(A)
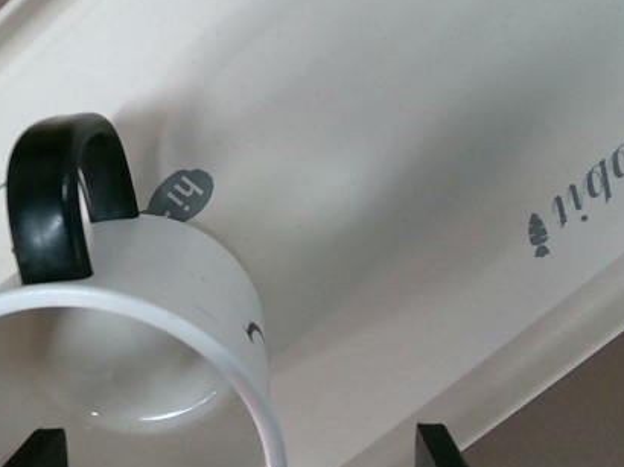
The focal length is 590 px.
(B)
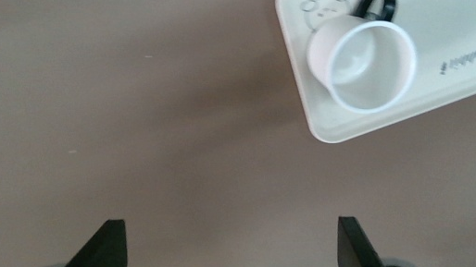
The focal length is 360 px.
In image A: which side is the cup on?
Left
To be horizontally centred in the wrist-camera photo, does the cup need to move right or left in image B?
Left
